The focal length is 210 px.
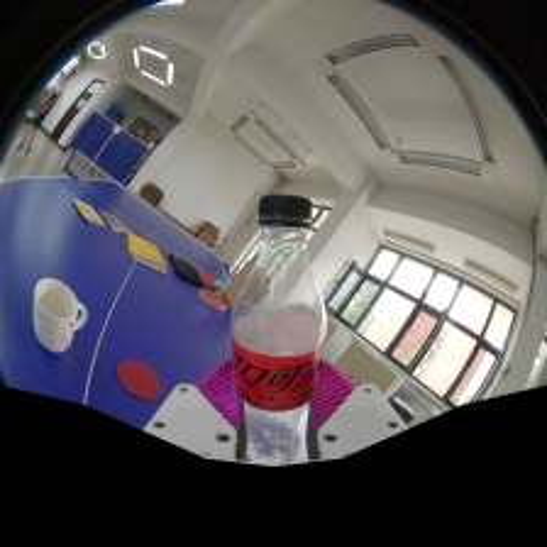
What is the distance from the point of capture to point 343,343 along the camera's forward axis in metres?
3.208

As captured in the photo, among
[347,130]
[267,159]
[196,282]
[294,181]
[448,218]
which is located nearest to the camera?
[196,282]

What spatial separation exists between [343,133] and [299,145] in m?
1.542

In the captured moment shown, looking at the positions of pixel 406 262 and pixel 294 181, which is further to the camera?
pixel 294 181

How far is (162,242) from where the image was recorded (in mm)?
1253

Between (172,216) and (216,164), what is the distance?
6.760 feet

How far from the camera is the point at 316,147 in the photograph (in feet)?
10.167

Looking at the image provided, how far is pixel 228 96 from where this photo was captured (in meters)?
3.611

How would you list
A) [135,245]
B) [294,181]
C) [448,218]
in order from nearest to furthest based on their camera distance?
[135,245] → [448,218] → [294,181]

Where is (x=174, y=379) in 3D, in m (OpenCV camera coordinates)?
(-0.210, 0.226, 0.374)

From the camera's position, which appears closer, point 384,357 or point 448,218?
point 448,218

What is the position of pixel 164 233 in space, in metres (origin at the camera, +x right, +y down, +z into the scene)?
(-0.866, -0.315, 1.524)

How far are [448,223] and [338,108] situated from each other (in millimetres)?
2466

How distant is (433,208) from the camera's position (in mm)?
2555

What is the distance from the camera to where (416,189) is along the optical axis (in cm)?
294.3

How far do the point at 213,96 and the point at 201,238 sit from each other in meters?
4.116

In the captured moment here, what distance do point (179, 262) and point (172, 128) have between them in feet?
27.417

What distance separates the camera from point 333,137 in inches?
118.27

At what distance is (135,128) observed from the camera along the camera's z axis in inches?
214.25

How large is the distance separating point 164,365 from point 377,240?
4790mm

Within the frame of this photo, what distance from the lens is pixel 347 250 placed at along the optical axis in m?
3.837

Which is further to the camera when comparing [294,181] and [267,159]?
[294,181]

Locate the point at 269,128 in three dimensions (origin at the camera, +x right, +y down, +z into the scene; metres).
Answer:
(-0.081, -2.943, 3.622)
